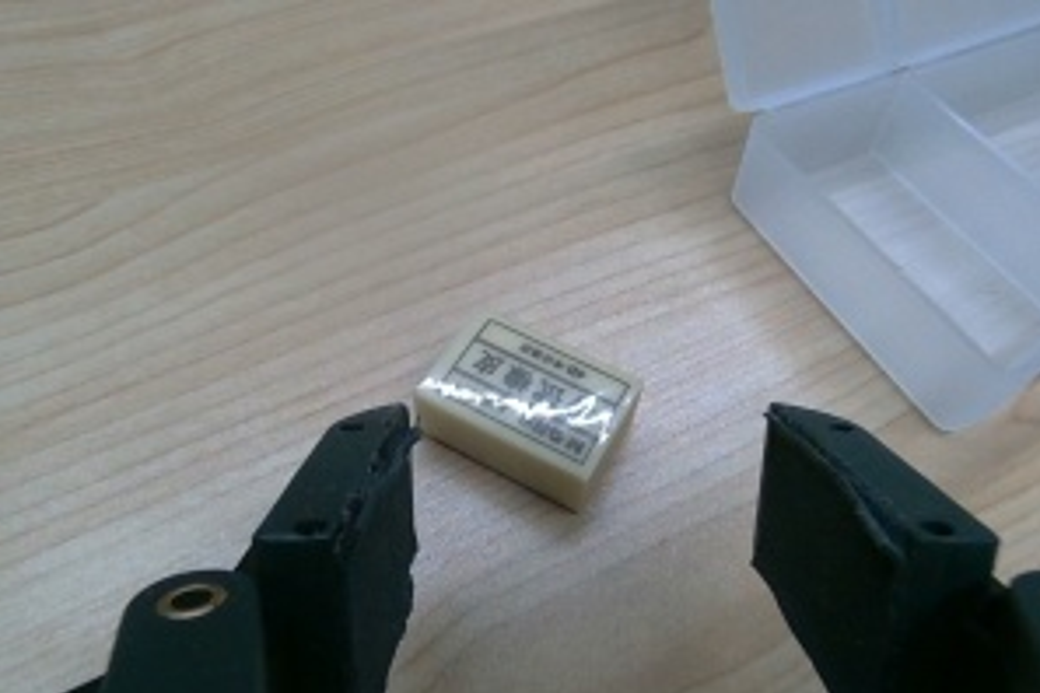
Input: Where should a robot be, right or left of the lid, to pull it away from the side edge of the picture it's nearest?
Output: Left
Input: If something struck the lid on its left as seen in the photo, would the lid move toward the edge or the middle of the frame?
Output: The edge
